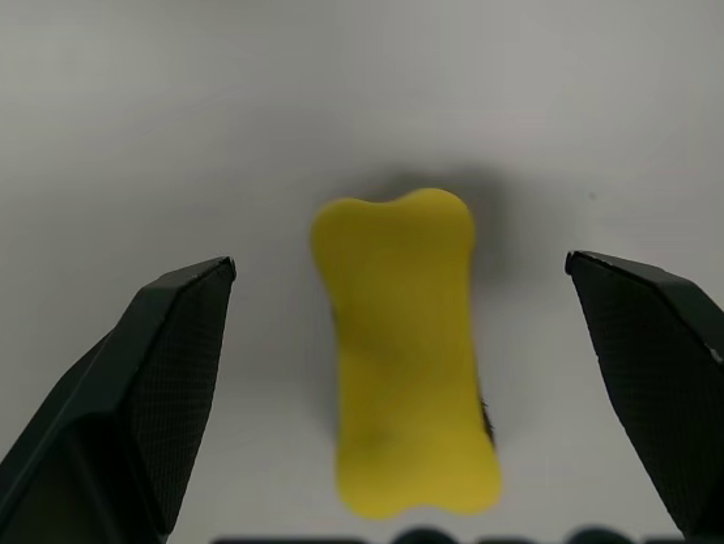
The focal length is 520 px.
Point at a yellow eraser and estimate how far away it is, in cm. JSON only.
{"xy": [414, 445], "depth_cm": 11.3}
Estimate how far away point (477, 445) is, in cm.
11.4
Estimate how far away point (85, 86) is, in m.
0.13
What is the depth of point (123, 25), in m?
0.13
